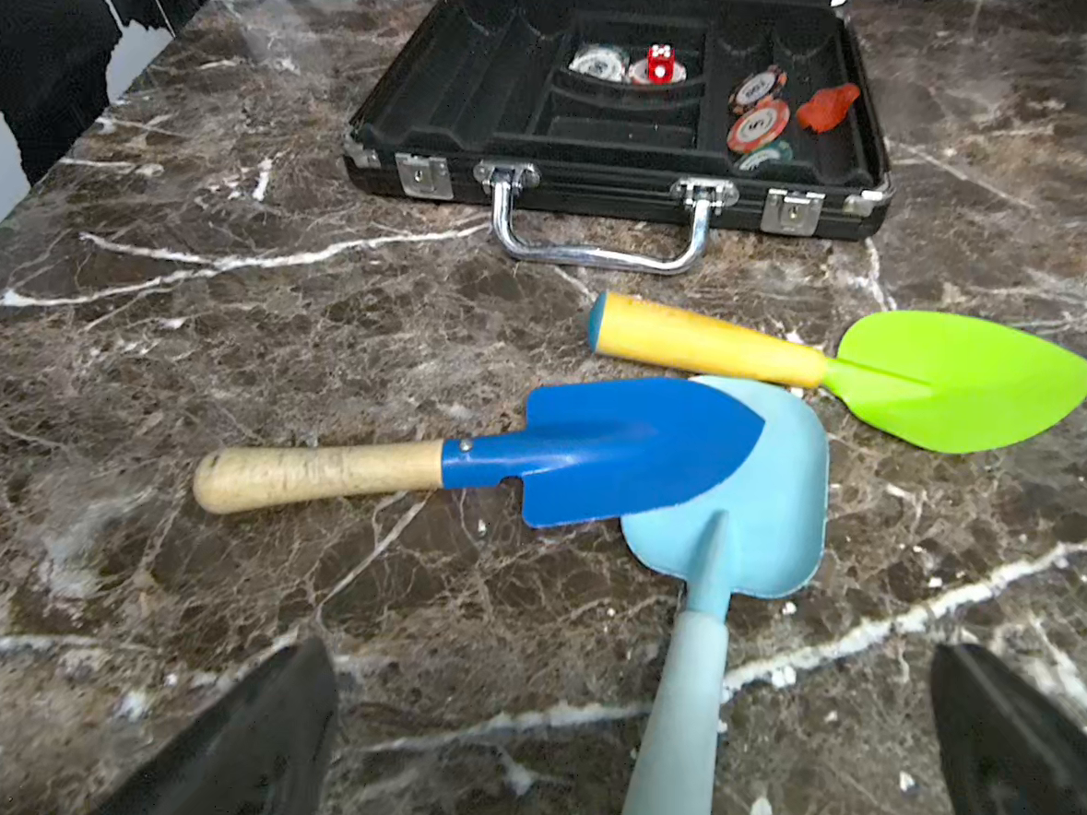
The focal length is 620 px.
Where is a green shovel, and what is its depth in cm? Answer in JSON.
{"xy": [954, 382], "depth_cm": 27.7}
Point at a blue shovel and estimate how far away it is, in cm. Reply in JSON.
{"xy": [621, 442], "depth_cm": 23.9}
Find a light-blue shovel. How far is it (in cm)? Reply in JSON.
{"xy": [736, 490], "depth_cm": 22.9}
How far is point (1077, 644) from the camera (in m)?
0.209
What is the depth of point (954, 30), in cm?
50.9
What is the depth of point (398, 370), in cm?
28.0
